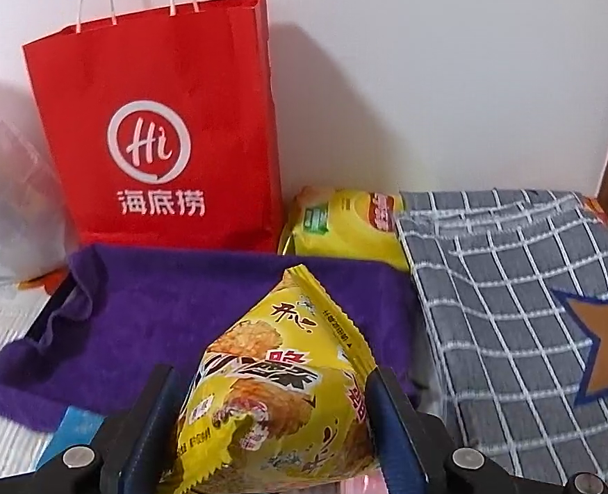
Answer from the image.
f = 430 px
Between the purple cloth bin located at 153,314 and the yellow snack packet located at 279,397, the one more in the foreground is the yellow snack packet.
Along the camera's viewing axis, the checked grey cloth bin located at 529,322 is 13.8 inches out.
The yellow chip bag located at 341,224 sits 17.4 inches from the camera.
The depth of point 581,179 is 19.6 inches.
